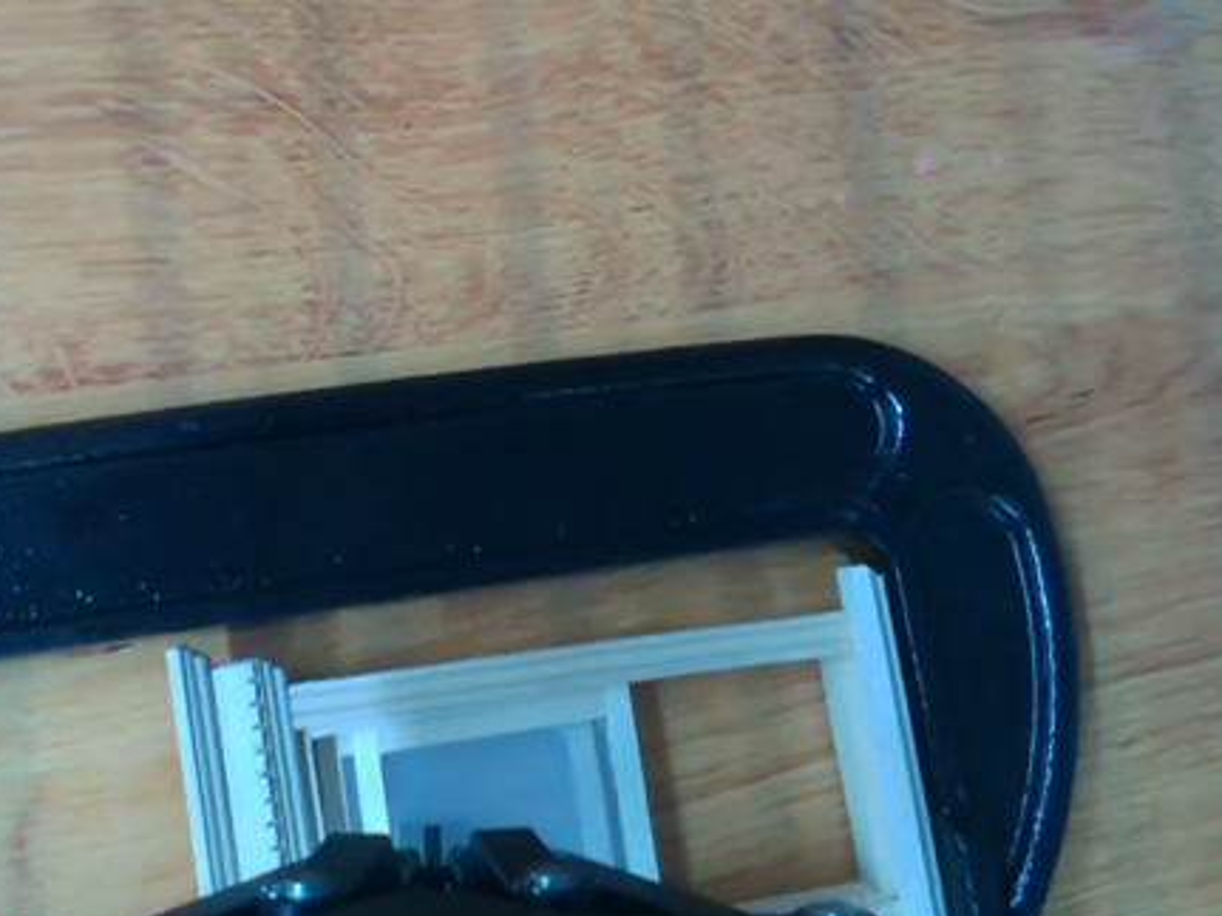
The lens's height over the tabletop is 27.7 cm.
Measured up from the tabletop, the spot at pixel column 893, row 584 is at 1.8 cm.
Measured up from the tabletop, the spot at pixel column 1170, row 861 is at 0.0 cm.
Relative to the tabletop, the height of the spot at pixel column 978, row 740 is 1.8 cm.
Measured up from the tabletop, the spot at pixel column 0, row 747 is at 0.0 cm.
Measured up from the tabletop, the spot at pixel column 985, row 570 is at 1.5 cm.
